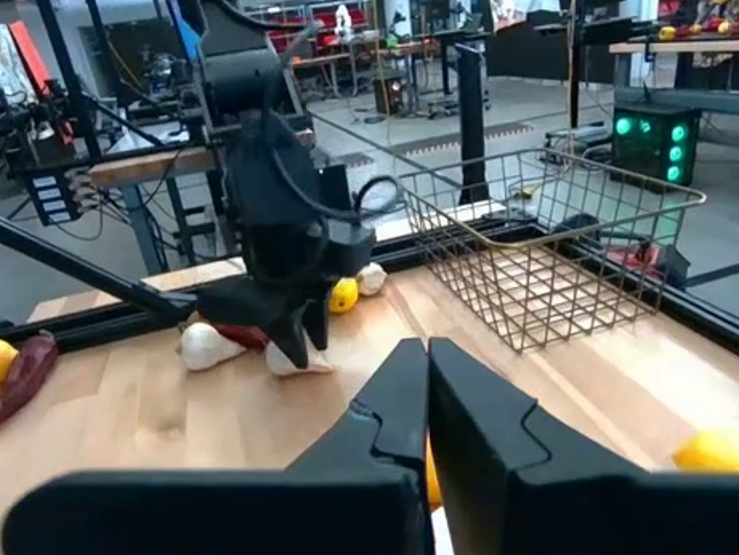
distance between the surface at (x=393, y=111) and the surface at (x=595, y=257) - 4.979 metres
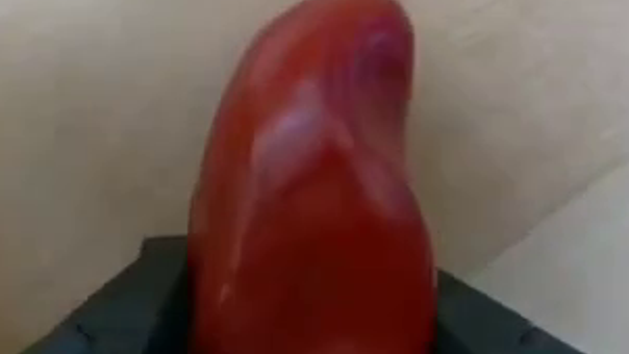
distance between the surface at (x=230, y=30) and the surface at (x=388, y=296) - 0.041 metres
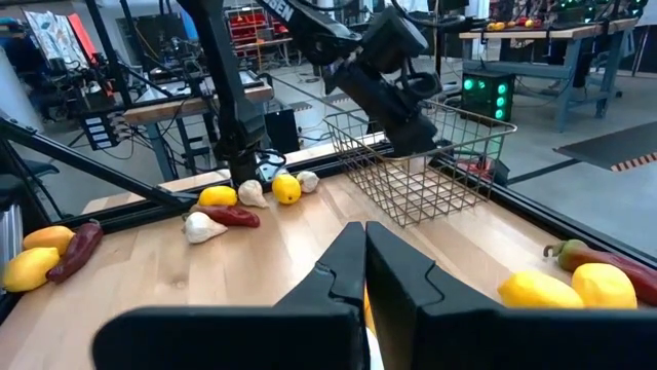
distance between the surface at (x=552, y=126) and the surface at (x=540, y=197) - 1.488 metres
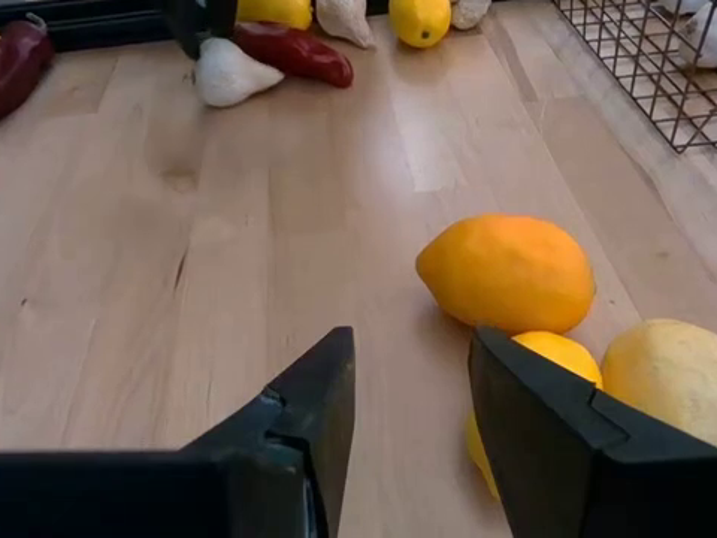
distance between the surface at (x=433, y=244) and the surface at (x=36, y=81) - 0.389 metres
